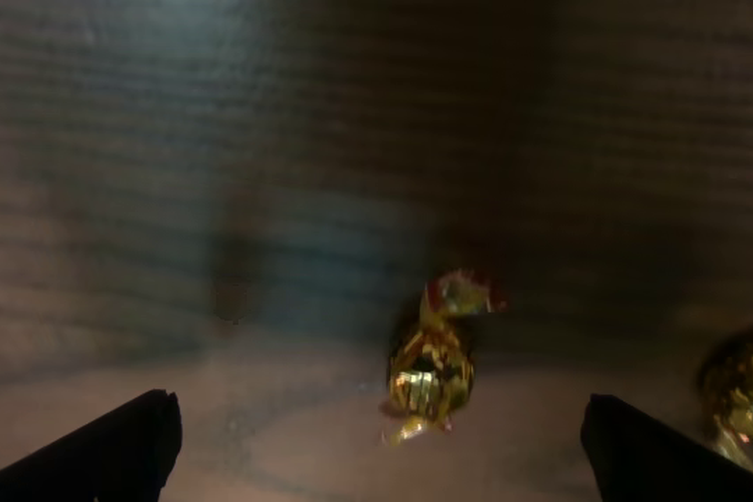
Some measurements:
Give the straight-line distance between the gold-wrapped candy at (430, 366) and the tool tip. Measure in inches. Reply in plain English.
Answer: 0.4 inches away.
